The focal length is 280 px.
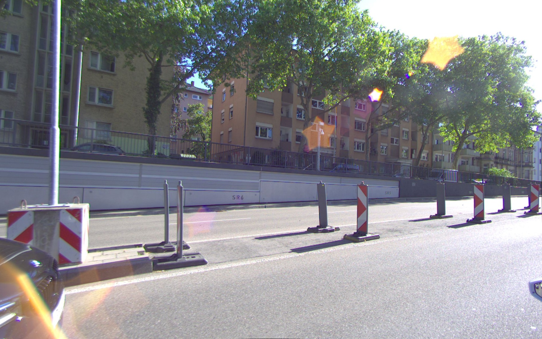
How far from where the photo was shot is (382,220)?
869cm

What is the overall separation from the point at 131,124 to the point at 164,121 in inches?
112

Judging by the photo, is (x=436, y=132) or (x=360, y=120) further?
(x=436, y=132)

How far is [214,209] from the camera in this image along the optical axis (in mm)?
12931

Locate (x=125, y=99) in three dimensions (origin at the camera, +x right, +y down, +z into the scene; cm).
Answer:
(-1280, -604, 2409)

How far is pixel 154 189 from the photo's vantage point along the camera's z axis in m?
12.5

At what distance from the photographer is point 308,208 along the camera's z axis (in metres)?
12.9

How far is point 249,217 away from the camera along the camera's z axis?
9434mm

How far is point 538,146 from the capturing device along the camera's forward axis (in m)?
70.7

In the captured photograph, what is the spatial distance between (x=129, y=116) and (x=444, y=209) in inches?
952

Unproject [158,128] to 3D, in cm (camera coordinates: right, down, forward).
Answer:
(-1044, -380, 2541)

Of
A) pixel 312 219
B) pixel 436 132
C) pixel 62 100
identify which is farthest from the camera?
pixel 436 132

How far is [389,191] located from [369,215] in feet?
38.6

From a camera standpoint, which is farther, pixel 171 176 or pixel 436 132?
pixel 436 132

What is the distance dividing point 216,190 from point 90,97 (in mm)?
16545

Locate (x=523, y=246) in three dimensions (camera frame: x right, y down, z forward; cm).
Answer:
(530, 152, 589)

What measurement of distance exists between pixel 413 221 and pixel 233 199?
8.65 meters

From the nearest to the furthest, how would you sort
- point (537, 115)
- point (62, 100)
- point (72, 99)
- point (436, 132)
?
point (72, 99)
point (62, 100)
point (537, 115)
point (436, 132)

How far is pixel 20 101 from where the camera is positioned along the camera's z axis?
2061 centimetres

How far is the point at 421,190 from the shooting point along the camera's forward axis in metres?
22.7

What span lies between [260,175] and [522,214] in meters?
11.2

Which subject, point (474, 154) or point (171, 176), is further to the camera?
point (474, 154)

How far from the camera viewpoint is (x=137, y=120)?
2457 cm
